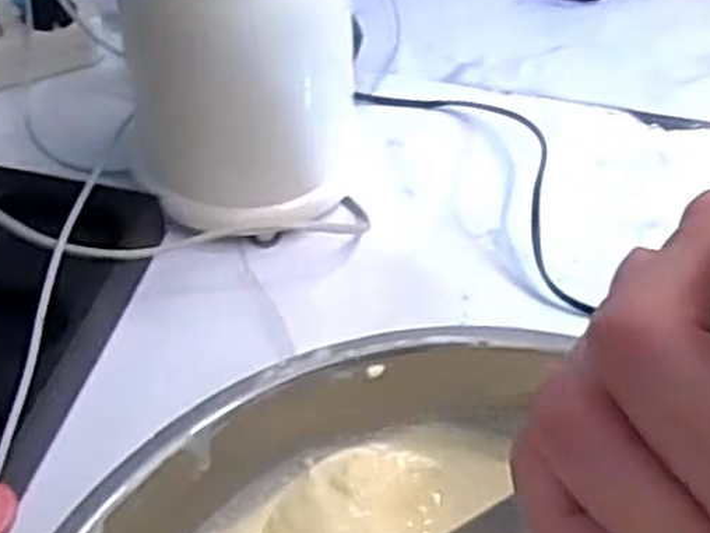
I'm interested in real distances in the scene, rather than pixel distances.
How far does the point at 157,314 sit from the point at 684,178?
344 mm

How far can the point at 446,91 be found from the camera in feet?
2.091

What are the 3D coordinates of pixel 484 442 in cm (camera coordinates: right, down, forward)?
(5.2, 7.1, 36.7)

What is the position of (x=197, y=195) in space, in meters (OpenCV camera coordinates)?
(-0.088, -0.040, 0.515)

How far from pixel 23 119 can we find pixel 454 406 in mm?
395

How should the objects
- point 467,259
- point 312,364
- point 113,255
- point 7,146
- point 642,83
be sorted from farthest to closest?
1. point 642,83
2. point 7,146
3. point 467,259
4. point 113,255
5. point 312,364

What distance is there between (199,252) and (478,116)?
0.216m

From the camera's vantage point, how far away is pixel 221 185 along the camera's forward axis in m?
0.512

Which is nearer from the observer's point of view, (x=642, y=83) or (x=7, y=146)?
(x=7, y=146)

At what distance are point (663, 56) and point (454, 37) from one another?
0.159 meters

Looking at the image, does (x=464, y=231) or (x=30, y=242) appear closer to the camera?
(x=30, y=242)

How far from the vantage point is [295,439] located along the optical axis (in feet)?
1.153

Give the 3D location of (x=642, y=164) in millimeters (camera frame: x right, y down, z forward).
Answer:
(191, -68, 598)

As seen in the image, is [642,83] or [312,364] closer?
[312,364]

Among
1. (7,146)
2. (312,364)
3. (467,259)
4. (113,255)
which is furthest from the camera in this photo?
(7,146)

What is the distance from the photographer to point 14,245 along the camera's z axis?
487 millimetres

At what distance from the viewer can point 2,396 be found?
0.437 meters

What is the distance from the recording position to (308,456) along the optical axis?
355mm

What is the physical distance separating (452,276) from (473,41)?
0.792 ft

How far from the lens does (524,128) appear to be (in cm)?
60.0

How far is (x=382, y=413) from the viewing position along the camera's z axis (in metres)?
0.355

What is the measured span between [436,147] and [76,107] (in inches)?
9.66

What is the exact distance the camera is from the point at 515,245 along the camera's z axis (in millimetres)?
538
